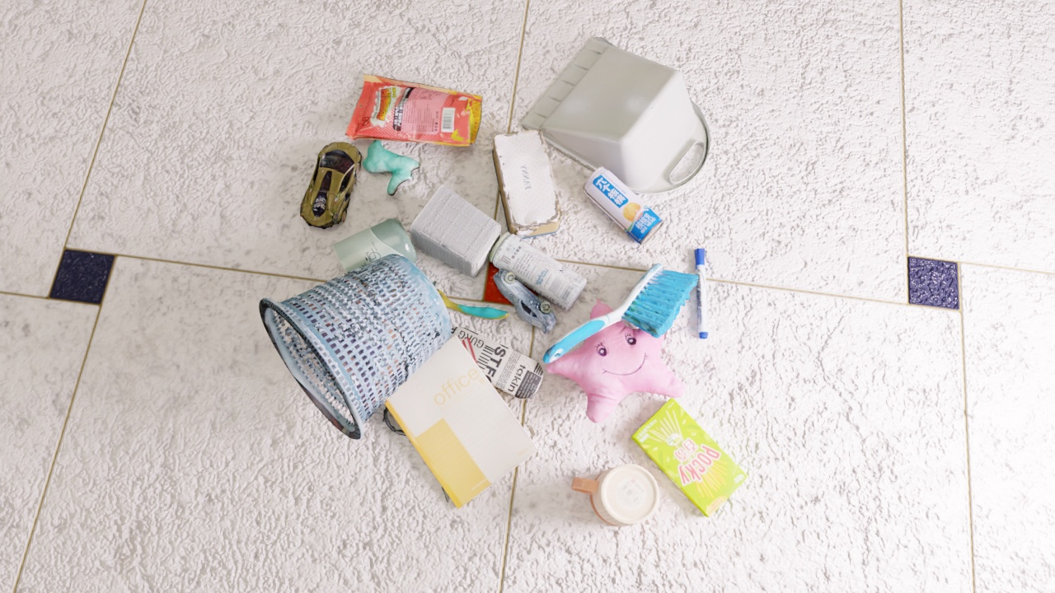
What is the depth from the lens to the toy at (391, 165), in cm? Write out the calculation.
Edge pixels: (367, 149), (411, 178)
Physical span parallel to the image plane ≈ 8.5 cm
Span in pixels = √((411 − 367)² + (178 − 149)²) = 53 px
Focal length ≈ 760 px
Distance from the camera = focal length × physical span ÷ span in pixels = 760 × 8.5 ÷ 53 = 121.9 cm
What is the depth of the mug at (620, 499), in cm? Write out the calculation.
Edge pixels: (571, 488), (658, 488)
Physical span parallel to the image plane ≈ 12.0 cm
Span in pixels = 658 − 571 = 87 px
Distance from the camera = focal length × physical span ÷ span in pixels = 760 × 12.0 ÷ 87 = 104.8 cm
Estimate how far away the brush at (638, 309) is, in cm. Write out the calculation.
Edge pixels: (546, 363), (664, 269)
Physical span parallel to the image plane ≈ 21.6 cm
Span in pixels = √((664 − 546)² + (363 − 269)²) = 151 px
Distance from the camera = focal length × physical span ÷ span in pixels = 760 × 21.6 ÷ 151 = 108.7 cm
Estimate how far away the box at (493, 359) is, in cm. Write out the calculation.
Edge pixels: (453, 333), (542, 376)
Physical span parallel to the image plane ≈ 14.7 cm
Span in pixels = √((542 − 453)² + (376 − 333)²) = 99 px
Distance from the camera = focal length × physical span ÷ span in pixels = 760 × 14.7 ÷ 99 = 112.8 cm
